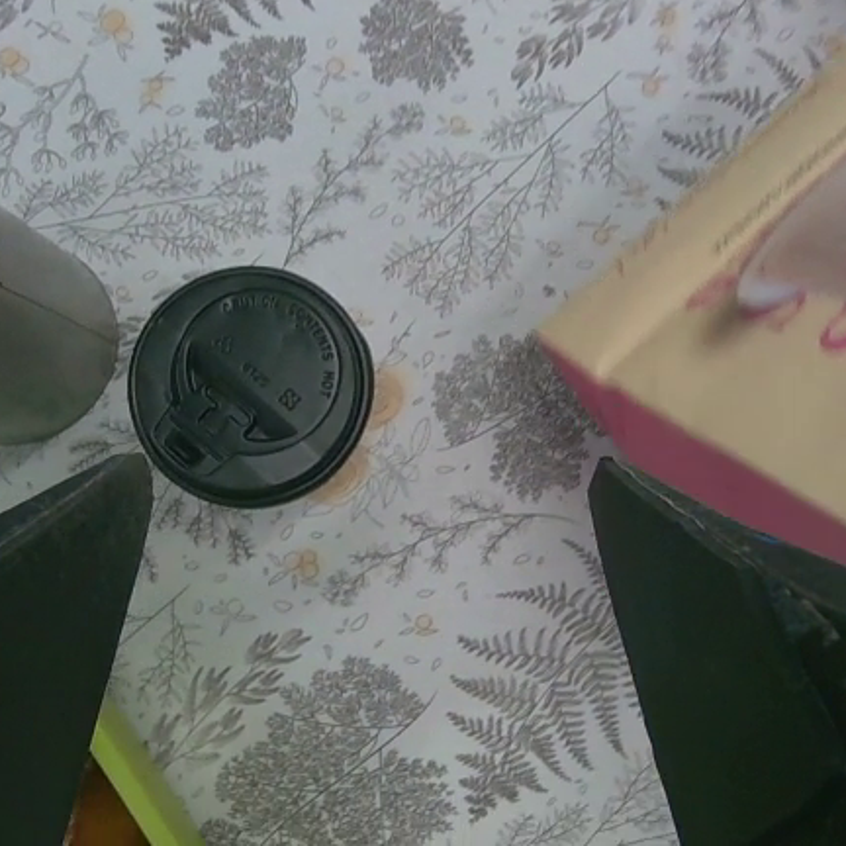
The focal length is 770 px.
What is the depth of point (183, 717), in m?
0.376
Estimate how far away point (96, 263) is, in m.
0.397
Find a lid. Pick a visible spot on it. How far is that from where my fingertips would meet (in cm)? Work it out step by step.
Where the fingertips would meet: pixel (371, 476), depth ≈ 14.9 cm
Lid: pixel (251, 380), depth ≈ 27.6 cm
Forward = object depth − fingertip depth = 27.6 − 14.9 = 12.7 cm
Right of the fingertips ≈ -4.4 cm
Down from the fingertips ≈ -1.9 cm
Straight-line distance = √(forward² + right² + down²) = √(12.7² + (-4.4)² + (-1.9)²) = 13.6 cm
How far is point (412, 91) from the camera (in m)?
0.410
